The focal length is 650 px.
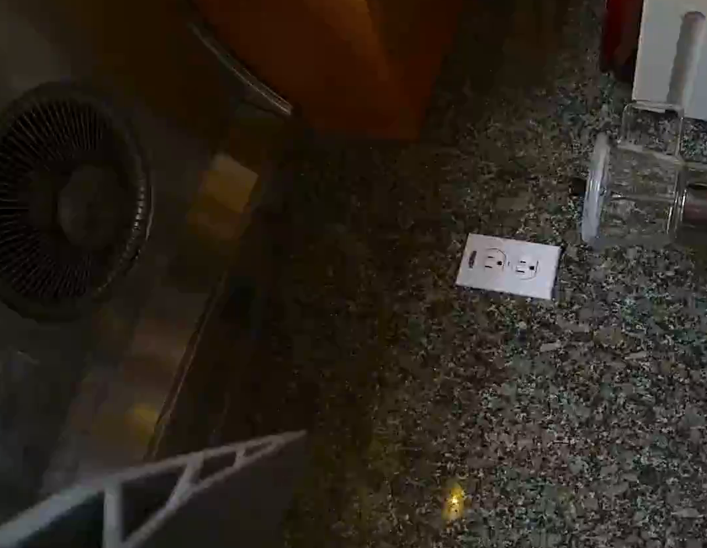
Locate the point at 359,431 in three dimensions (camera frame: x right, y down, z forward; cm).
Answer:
(0.1, 16.9, 70.4)

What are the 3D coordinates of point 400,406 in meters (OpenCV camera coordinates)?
(0.045, 0.143, 0.703)

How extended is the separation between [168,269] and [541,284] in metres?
0.42

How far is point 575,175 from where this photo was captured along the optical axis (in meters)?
0.76

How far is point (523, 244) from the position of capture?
0.74 metres

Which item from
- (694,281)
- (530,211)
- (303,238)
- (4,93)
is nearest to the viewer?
(4,93)

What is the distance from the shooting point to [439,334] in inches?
28.54

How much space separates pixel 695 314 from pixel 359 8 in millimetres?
486

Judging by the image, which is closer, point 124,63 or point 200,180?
point 124,63

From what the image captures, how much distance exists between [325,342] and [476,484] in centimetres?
23.8

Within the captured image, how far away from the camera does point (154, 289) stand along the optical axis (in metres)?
0.76

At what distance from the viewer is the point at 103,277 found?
2.272ft

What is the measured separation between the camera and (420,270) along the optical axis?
76.8 cm

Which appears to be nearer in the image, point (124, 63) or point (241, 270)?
point (124, 63)

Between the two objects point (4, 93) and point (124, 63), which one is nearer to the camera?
point (4, 93)

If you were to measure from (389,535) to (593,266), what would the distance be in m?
0.37

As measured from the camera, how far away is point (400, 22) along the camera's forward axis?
72.9 centimetres

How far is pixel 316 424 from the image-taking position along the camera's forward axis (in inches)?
28.40

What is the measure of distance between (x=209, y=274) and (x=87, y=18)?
0.29m

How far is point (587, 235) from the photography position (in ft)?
1.79

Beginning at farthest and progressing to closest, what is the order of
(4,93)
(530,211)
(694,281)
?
(530,211)
(694,281)
(4,93)

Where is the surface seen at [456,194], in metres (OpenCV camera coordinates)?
(0.120, -0.099, 0.799)

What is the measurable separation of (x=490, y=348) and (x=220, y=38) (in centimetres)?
47.9
